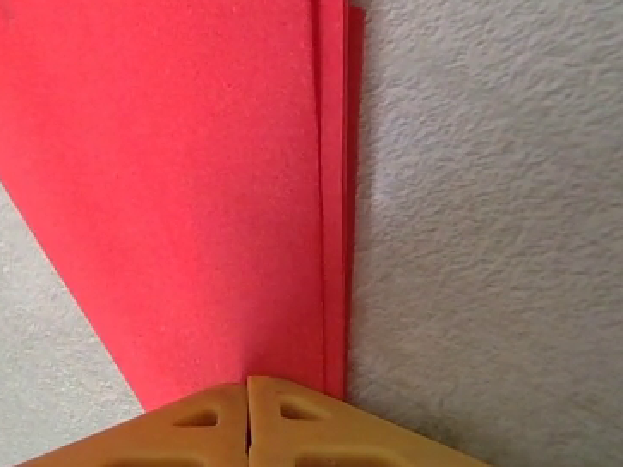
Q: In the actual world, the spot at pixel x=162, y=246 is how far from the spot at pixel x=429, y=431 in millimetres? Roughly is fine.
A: 40
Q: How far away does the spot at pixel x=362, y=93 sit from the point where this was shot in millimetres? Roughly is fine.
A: 70
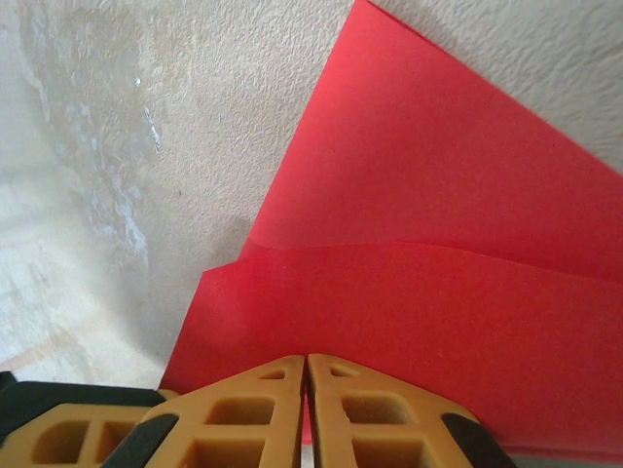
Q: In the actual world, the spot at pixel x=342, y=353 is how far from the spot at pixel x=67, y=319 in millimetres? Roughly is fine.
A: 208
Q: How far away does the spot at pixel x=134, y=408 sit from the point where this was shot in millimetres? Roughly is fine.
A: 102
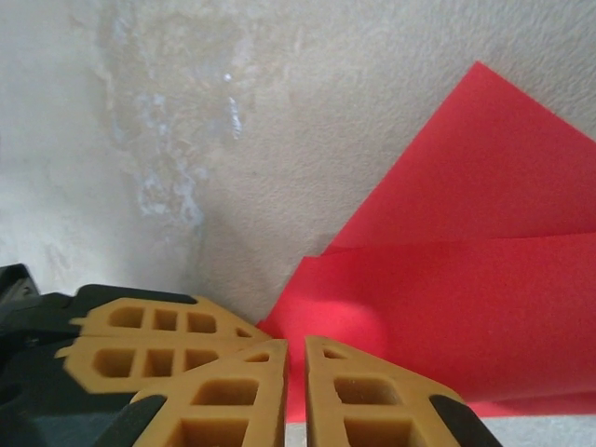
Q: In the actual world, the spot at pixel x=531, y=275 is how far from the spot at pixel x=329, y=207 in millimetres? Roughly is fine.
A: 50
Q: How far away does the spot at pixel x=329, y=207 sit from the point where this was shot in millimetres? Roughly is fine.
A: 103
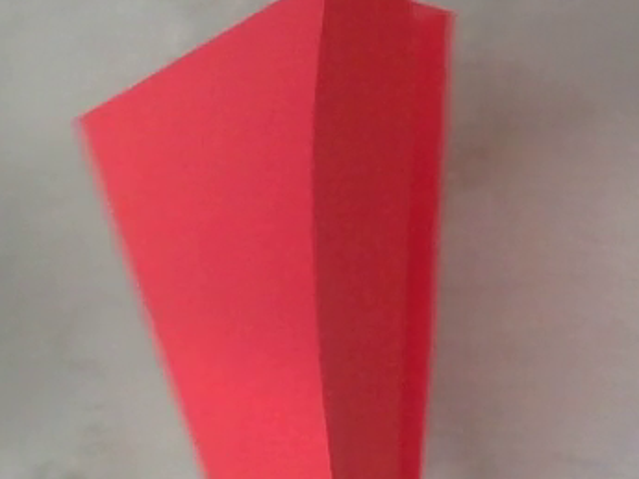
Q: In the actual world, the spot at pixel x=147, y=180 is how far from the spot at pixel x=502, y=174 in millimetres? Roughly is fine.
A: 117
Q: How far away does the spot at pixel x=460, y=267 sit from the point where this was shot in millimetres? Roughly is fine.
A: 195
